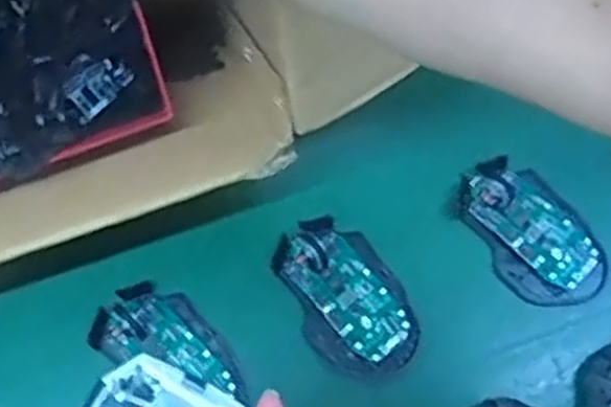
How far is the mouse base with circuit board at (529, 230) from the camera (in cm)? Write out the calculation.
Opposite edges: (476, 164), (584, 302)
Physical size ≈ 12.5 cm
Size in the image = √((584 - 476)² + (302 - 164)²) = 175 px
Focal length ≈ 820 px
Distance = focal length × physical size / size in the image = 820 × 12.5 / 175 = 58.6 cm
